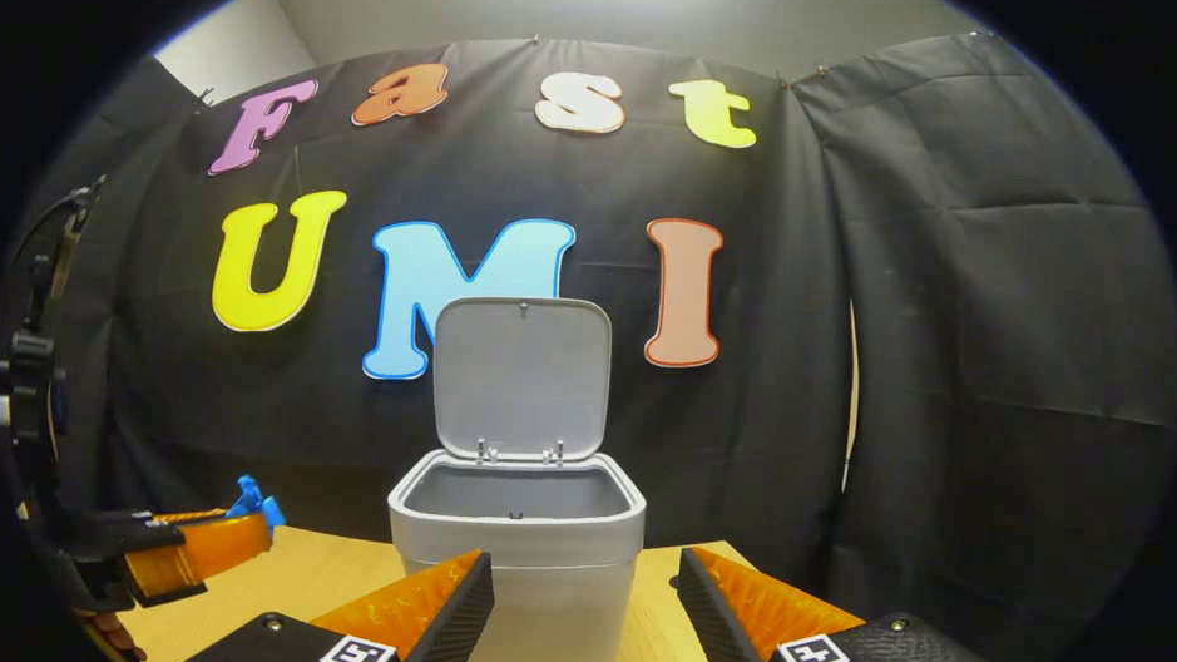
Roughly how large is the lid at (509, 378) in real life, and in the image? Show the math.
Physical size ≈ 19.3 cm
Edges: (432, 376), (608, 381)
Size in the image = √((608 - 432)² + (381 - 376)²) = 176 px
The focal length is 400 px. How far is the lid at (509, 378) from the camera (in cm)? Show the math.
Depth = focal length · physical size / size in the image = 400 · 19.3 / 176 = 43.9 cm
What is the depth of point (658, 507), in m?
0.74
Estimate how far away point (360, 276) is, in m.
0.57
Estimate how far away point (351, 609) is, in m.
0.08
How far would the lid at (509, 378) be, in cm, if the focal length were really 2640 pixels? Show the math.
Depth = focal length · physical size / size in the image = 2640 · 19.3 / 176 = 289.5 cm
